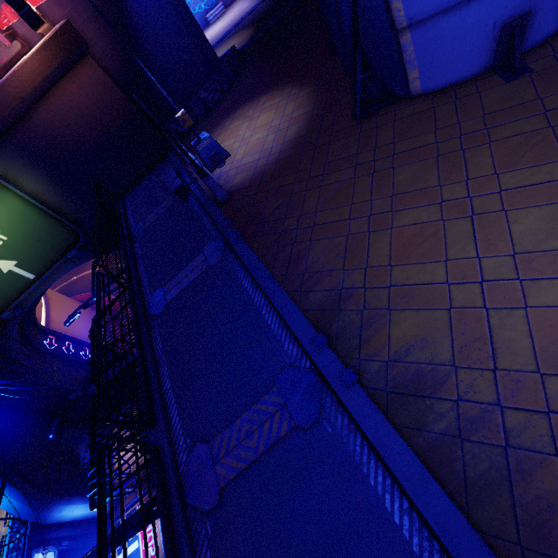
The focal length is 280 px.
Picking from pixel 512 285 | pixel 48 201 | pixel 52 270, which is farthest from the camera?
pixel 52 270

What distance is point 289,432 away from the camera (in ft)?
15.1

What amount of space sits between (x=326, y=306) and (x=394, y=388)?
1.84 m

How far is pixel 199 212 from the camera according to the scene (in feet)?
33.0

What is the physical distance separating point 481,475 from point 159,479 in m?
5.06

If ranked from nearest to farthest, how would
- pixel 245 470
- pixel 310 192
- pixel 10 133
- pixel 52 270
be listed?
1. pixel 245 470
2. pixel 310 192
3. pixel 10 133
4. pixel 52 270

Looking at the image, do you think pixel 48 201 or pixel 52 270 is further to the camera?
pixel 52 270

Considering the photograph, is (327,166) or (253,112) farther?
(253,112)

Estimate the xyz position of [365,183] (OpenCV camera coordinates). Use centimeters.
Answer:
(203, -224, 654)

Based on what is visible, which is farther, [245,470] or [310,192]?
[310,192]

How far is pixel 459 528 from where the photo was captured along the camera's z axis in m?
3.07

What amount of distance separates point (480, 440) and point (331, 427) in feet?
6.30

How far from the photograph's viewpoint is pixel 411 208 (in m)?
5.56

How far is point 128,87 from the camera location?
49.9 feet

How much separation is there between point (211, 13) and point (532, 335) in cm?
4055

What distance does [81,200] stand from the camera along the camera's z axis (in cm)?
1459

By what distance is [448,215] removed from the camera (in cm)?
508

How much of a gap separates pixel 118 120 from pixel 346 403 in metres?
15.8

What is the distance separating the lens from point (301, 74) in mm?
11594

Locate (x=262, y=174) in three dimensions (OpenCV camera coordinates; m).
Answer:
(-0.52, -3.36, 9.01)

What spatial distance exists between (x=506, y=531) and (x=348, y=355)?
254 centimetres

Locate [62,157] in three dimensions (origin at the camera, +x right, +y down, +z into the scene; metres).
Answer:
(-10.28, -5.77, 13.24)

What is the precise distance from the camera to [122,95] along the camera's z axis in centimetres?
1298
